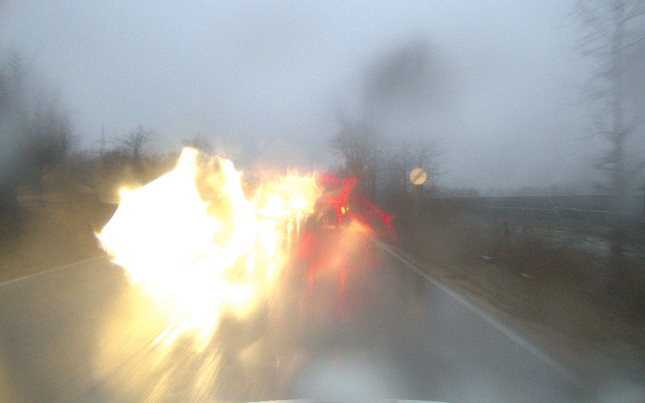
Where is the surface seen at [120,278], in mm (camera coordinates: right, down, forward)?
(-3829, 1415, 10006)

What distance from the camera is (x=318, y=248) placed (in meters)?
19.2

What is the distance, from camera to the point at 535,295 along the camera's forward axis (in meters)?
9.11

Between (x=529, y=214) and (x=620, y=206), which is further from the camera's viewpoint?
(x=529, y=214)

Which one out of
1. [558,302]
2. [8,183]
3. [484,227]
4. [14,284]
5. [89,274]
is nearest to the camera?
[558,302]

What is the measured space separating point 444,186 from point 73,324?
47.9 feet

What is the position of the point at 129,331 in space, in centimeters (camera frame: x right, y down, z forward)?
(-230, 147, 629)

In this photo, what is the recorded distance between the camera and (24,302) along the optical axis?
7.87 meters

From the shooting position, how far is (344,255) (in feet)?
62.5

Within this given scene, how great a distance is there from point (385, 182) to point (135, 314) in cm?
1315

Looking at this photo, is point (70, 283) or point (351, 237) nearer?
point (70, 283)

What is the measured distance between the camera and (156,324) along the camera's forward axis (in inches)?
260

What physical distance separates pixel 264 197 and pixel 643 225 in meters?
32.5

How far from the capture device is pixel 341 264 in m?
19.2

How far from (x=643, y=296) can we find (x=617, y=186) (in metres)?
2.49

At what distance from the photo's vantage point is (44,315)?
6.99 meters

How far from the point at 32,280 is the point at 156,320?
15.4 feet

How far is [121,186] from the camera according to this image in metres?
28.2

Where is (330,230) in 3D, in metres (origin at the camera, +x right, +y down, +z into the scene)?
(0.09, 1.08, 19.21)

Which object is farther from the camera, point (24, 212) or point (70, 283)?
point (24, 212)

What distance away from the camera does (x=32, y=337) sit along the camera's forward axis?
598cm

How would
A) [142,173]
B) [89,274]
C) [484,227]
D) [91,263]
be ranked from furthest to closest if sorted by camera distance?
[142,173] > [484,227] > [91,263] > [89,274]

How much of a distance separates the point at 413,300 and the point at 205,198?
316 inches
